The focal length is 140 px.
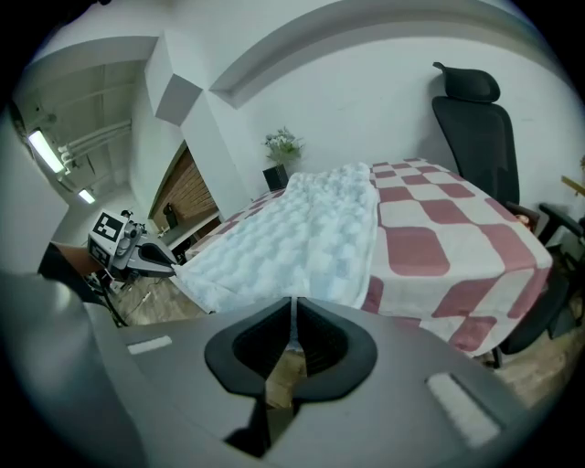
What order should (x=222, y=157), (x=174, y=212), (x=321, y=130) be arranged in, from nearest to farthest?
(x=321, y=130) < (x=222, y=157) < (x=174, y=212)

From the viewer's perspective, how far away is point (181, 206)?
1.851 metres

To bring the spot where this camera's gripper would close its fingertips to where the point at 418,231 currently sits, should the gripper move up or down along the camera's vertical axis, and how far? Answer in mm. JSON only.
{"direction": "up", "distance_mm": 51}

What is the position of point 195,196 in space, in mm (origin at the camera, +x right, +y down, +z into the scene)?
(-1234, -423, 1501)

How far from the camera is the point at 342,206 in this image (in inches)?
8.87

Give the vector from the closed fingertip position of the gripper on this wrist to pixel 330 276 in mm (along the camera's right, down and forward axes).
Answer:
(44, -8, 22)

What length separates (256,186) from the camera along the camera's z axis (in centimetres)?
84.0

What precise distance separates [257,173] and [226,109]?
45.8 centimetres

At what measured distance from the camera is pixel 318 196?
0.295m

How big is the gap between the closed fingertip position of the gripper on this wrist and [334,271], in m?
0.056

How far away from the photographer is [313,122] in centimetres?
58.7

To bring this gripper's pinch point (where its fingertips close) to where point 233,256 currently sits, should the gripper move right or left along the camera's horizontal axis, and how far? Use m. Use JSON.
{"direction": "left", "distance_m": 0.097}

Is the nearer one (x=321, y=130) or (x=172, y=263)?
(x=172, y=263)

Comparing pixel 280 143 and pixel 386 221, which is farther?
pixel 280 143

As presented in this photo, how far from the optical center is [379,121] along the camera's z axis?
45.9cm

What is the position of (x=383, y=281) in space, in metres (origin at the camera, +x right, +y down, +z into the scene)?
(0.092, 0.051, 0.120)

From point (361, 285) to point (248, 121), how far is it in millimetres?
1008

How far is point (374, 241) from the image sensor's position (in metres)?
0.154

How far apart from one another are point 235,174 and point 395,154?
853mm

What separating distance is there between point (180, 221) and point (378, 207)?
3018 mm

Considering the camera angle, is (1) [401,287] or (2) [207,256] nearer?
(1) [401,287]

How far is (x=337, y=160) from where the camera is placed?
64.9cm

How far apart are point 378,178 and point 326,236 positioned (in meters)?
0.330

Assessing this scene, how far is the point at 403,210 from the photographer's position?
19.1 cm

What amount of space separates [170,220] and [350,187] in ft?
10.052

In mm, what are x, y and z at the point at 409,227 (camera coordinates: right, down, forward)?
(161, -5, 156)

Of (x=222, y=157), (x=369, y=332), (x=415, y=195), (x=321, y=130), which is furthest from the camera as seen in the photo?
(x=222, y=157)
